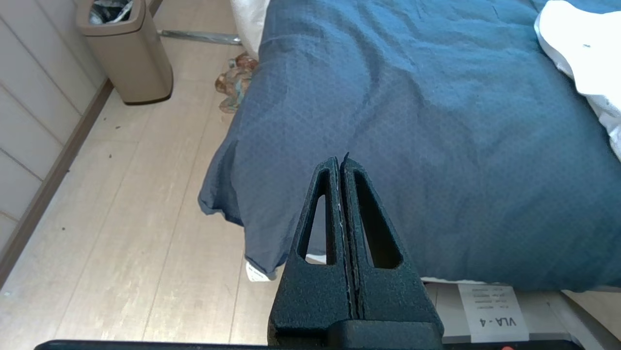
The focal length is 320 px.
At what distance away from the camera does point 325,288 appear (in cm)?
7.7

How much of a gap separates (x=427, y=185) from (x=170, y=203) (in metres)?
0.82

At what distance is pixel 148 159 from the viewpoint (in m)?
1.01

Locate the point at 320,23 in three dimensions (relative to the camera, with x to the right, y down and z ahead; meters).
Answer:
(0.012, -0.195, 0.396)

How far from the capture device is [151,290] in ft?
2.70

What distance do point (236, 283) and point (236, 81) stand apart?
692 mm

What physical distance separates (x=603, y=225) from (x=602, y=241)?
3.1cm

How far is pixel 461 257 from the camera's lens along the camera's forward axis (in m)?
0.42

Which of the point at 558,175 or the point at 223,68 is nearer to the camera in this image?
the point at 558,175

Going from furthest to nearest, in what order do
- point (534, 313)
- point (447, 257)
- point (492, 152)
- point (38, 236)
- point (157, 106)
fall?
point (157, 106), point (38, 236), point (534, 313), point (447, 257), point (492, 152)

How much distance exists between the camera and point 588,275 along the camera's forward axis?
434 millimetres

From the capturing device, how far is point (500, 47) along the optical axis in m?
0.40

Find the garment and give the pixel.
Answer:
(582, 53)

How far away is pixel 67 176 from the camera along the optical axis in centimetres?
97.6

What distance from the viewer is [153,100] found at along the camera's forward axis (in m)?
1.13

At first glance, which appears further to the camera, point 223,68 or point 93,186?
point 223,68

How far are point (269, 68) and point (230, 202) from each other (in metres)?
0.20

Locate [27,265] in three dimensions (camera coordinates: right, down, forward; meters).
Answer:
(-0.768, 0.234, 0.848)
